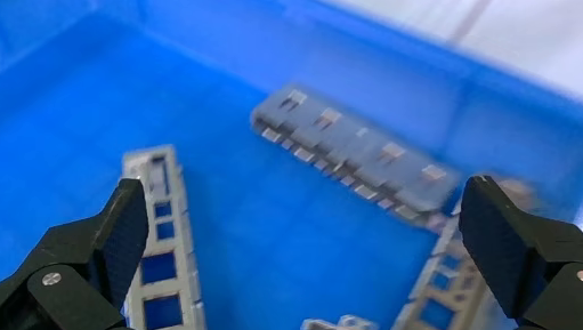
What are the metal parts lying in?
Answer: A blue plastic bin
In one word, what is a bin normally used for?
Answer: Storage
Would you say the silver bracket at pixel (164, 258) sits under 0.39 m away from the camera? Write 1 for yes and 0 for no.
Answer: 1
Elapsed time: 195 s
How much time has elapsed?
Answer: 195 seconds have elapsed.
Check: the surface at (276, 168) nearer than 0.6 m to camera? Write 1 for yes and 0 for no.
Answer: 1
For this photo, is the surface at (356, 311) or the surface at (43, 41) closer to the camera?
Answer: The surface at (356, 311)
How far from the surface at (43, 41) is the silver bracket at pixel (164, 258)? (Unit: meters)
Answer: 0.216 m
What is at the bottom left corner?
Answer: A black gripper finger
